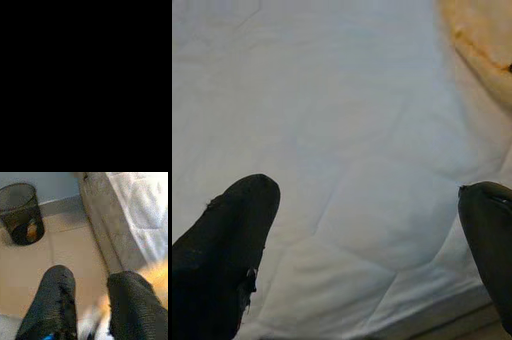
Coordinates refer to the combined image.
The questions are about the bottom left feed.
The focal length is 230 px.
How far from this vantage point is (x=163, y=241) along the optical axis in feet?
1.330

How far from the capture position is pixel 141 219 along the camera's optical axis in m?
0.480

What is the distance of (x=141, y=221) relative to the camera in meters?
0.480

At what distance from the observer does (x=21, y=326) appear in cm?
6.7

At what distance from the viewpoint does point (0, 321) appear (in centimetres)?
28.3

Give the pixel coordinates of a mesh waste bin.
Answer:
(18,213)

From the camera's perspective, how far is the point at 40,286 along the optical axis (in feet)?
0.267

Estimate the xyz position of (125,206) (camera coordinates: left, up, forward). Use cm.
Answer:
(-9.7, 11.7, 55.3)

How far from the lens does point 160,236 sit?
41.3 centimetres

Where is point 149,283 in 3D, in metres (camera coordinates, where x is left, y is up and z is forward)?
(-0.024, -0.010, 0.087)

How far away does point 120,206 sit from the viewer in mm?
578
